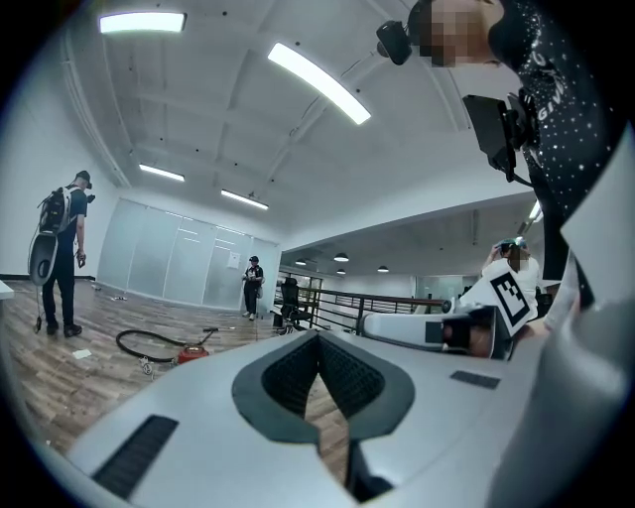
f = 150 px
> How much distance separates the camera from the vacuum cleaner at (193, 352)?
Somewhere near 75.7 centimeters.
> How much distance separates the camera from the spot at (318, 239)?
Somewhere near 373.4 centimeters.
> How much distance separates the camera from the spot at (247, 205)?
Somewhere near 471.1 centimeters.
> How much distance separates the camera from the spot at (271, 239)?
Somewhere near 516.2 centimeters.
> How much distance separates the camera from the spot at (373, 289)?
Somewhere near 797.4 centimeters.
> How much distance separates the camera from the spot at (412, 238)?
Somewhere near 524.1 centimeters.
